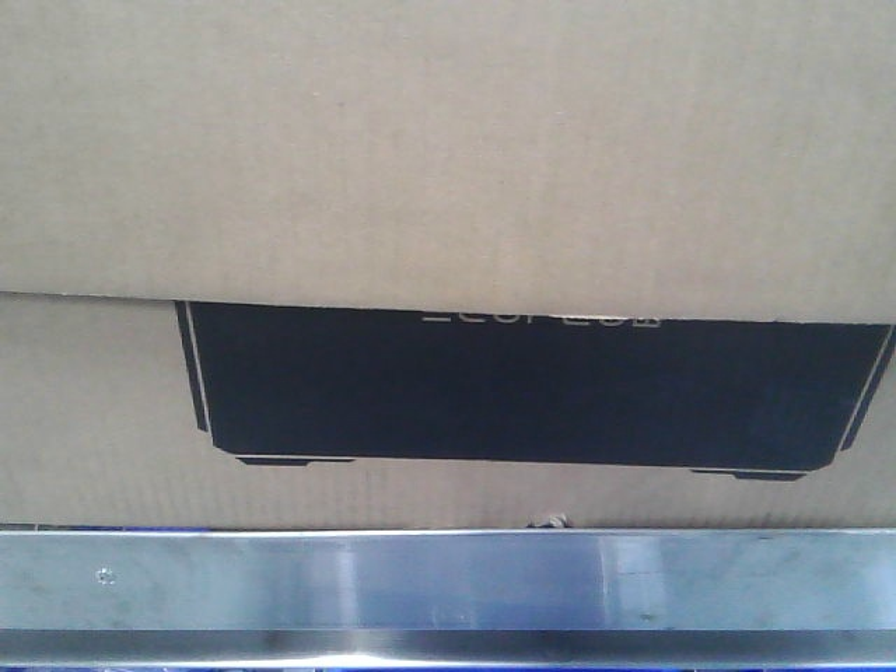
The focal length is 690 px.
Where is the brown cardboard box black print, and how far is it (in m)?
(339, 311), 0.240 m
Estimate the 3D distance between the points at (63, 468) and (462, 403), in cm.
16.2
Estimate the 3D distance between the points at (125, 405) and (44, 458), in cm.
4.7
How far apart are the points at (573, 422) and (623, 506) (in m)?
0.051
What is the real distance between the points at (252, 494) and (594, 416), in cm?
14.2
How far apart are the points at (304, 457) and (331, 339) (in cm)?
5.7
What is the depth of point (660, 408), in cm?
26.2
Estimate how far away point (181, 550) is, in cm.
29.7
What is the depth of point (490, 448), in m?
0.272
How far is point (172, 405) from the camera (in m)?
0.259
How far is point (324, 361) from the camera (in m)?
0.250
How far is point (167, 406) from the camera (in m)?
0.260
